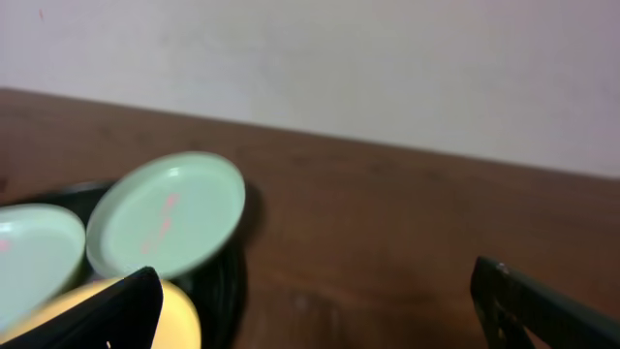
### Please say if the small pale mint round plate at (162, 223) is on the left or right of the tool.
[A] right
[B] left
B

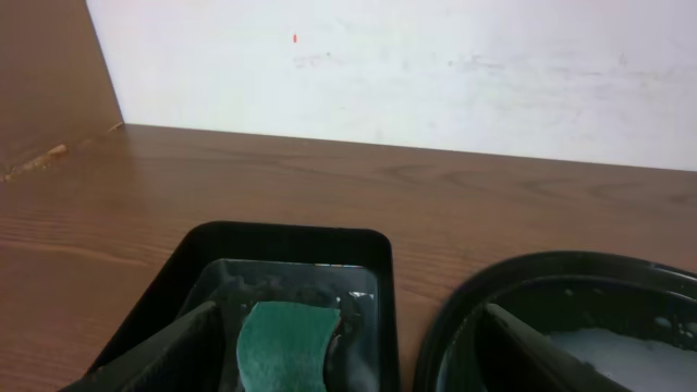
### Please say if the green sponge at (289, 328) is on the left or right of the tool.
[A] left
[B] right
A

